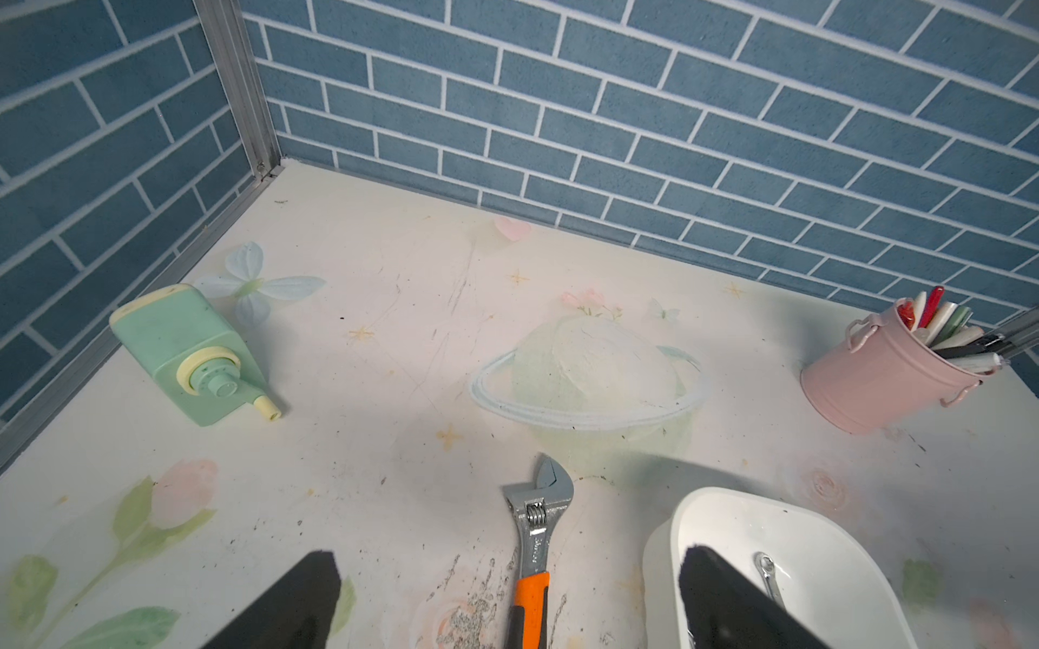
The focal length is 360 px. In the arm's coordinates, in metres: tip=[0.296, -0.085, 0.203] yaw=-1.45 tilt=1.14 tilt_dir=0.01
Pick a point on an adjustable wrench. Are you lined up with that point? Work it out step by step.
Adjustable wrench: pixel (534, 533)
Spot straight below the gripper: (443, 611)
Error right in the picture ≈ 0.063 m
Error up in the picture ≈ 0.047 m
Picture right, in the arm's axes = (cos(yaw), sin(yaw)) = (cos(-1.45), sin(-1.45)) = (0.121, -0.993)
Picture up, in the arm's axes = (-sin(yaw), cos(yaw)) = (0.993, 0.121)
Move = error right * picture right + error up * picture up = 0.063 * (0.121, -0.993) + 0.047 * (0.993, 0.121) = (0.054, -0.057) m
Target = tip + move = (0.296, -0.085) + (0.054, -0.057) = (0.350, -0.142) m
Distance to move = sqrt(0.054^2 + (-0.057)^2) = 0.079 m
Lined up (within 0.02 m)? 0.079 >= 0.02, so no
